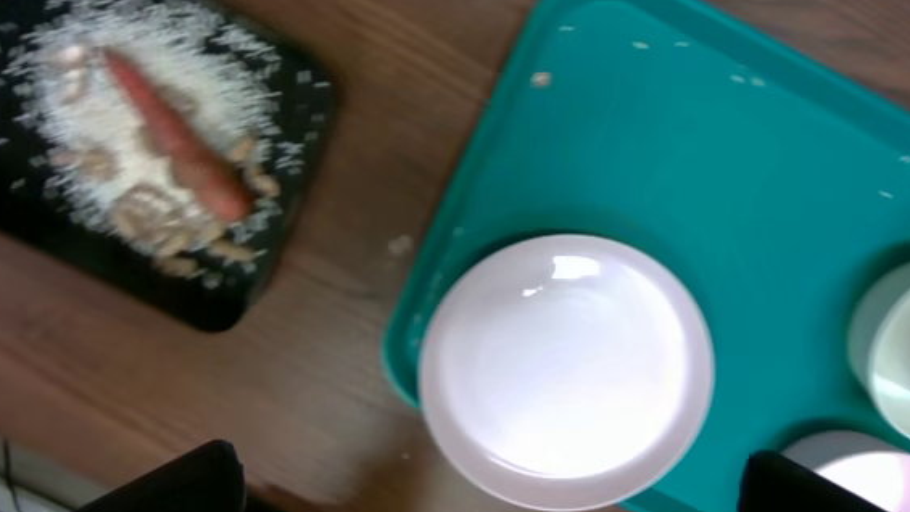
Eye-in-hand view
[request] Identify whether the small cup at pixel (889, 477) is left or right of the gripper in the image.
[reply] The small cup at pixel (889, 477)? right.
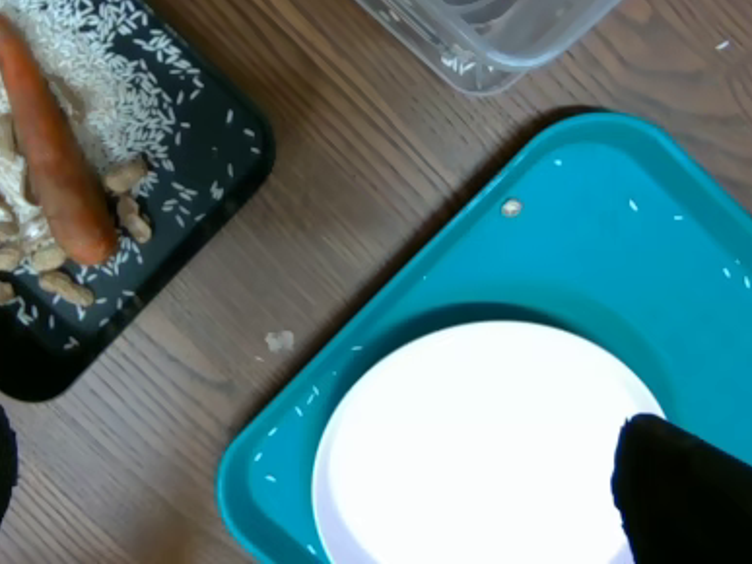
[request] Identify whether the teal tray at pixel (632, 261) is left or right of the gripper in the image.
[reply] The teal tray at pixel (632, 261)? right.
